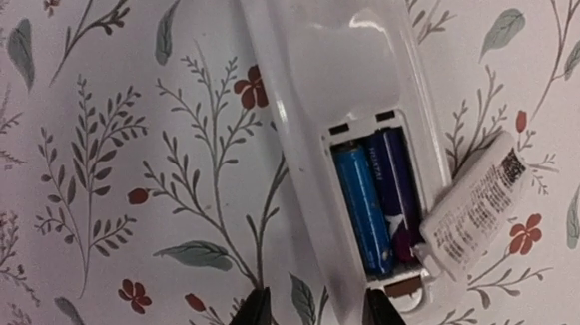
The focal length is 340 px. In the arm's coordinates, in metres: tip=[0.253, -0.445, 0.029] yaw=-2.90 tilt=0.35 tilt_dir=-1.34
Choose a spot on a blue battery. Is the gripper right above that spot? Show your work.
Blue battery: at (349, 156)
Where the gripper would land: (317, 265)
Offset right in the image ≈ 0.008 m
Offset up in the image ≈ 0.045 m
Image right, in the arm's axes = (cos(yaw), sin(yaw)) = (cos(-2.90), sin(-2.90)) = (-0.971, -0.239)
Image up, in the arm's axes = (-sin(yaw), cos(yaw)) = (0.239, -0.971)
Move = offset right * image right + offset up * image up = 0.008 * (-0.971, -0.239) + 0.045 * (0.239, -0.971) = (0.003, -0.046) m
Target = tip + move = (0.253, -0.445) + (0.003, -0.046) = (0.256, -0.491) m
Distance to move = sqrt(0.003^2 + (-0.046)^2) = 0.046 m
Lined up (within 0.02 m)? 0.046 >= 0.02, so no
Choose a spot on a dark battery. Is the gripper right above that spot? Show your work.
Dark battery: at (384, 146)
Where the gripper would land: (317, 265)
Offset right in the image ≈ 0.018 m
Offset up in the image ≈ 0.048 m
Image right, in the arm's axes = (cos(yaw), sin(yaw)) = (cos(-2.90), sin(-2.90)) = (-0.971, -0.239)
Image up, in the arm's axes = (-sin(yaw), cos(yaw)) = (0.239, -0.971)
Move = offset right * image right + offset up * image up = 0.018 * (-0.971, -0.239) + 0.048 * (0.239, -0.971) = (-0.006, -0.051) m
Target = tip + move = (0.253, -0.445) + (-0.006, -0.051) = (0.247, -0.496) m
Distance to move = sqrt((-0.006)^2 + (-0.051)^2) = 0.051 m
Lined up (within 0.02 m)? 0.051 >= 0.02, so no
